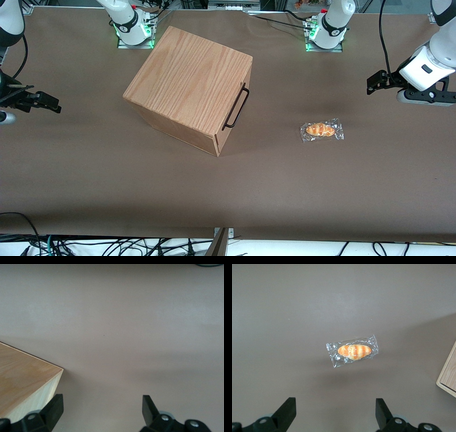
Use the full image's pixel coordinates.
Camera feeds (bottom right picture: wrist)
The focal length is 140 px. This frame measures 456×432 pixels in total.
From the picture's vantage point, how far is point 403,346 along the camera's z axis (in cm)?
55.5

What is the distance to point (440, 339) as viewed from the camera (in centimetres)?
55.1

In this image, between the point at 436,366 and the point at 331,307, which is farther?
the point at 436,366

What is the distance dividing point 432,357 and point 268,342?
680 millimetres

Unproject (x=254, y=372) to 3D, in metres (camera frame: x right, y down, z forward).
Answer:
(-0.381, 0.096, 0.566)

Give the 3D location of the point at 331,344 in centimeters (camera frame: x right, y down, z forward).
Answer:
(-5.2, -2.2, 54.7)

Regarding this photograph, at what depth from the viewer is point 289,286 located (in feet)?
1.70

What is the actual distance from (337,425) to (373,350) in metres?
0.37

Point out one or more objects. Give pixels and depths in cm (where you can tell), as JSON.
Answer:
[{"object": "box", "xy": [449, 376], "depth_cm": 52.6}, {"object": "clear wrapper", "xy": [353, 351]}]

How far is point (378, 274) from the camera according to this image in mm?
512

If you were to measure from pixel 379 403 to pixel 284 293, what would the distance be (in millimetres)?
546

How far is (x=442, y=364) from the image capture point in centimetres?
56.7

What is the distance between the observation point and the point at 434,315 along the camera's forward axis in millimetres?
536

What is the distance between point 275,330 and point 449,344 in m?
0.71

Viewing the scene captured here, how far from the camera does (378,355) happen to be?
1.829 feet

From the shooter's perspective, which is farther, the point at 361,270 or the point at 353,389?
the point at 353,389

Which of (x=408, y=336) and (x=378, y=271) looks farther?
(x=408, y=336)

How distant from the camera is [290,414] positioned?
133mm
